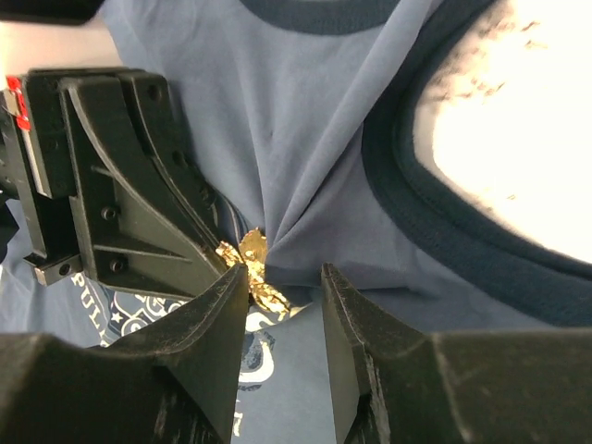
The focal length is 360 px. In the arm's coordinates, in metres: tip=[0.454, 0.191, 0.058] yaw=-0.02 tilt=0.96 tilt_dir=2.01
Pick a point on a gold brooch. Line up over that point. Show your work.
Gold brooch: at (252, 253)
Going straight down, the gripper lands at: (309, 265)
Error right in the picture ≈ -0.029 m
Error up in the picture ≈ 0.004 m
Picture right, in the arm's axes = (cos(yaw), sin(yaw)) = (cos(-0.02), sin(-0.02)) = (1.000, -0.020)
Picture up, in the arm's axes = (-sin(yaw), cos(yaw)) = (0.020, 1.000)
Move = error right × picture right + error up × picture up = -0.029 × (1.000, -0.020) + 0.004 × (0.020, 1.000) = (-0.029, 0.005) m
Goal = tip + move = (0.454, 0.191) + (-0.029, 0.005) = (0.425, 0.196) m
Distance to move = √((-0.029)² + 0.005²) = 0.029 m
Lined up before moving (within 0.02 m)? 0.029 ≥ 0.02, so no
